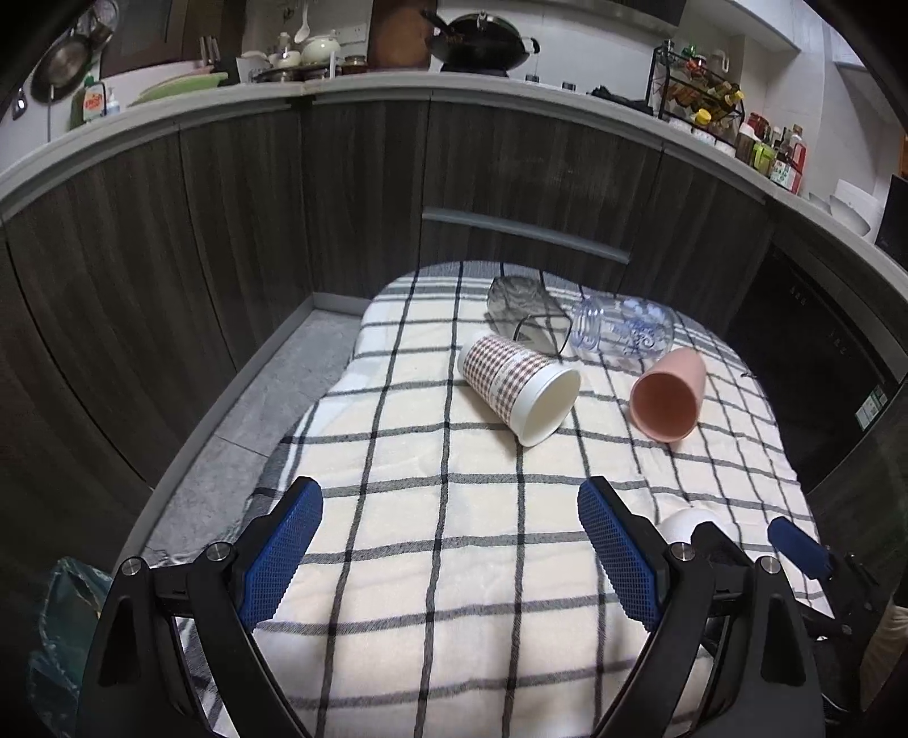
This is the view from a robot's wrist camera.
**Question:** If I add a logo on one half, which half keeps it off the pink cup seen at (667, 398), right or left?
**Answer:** left

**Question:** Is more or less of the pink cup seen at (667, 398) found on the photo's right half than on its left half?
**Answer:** more

